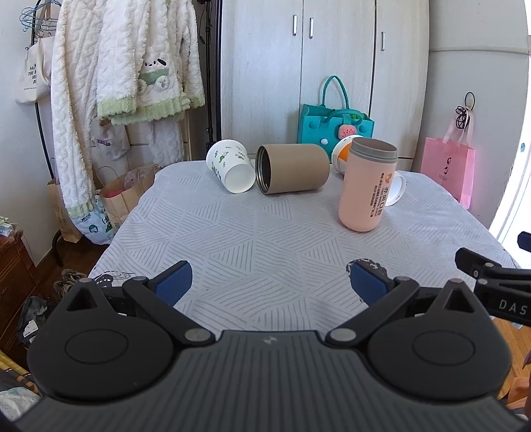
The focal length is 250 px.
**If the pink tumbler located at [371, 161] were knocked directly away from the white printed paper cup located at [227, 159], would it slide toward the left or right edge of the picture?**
right

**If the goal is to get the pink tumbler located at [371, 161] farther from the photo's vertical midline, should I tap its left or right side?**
left

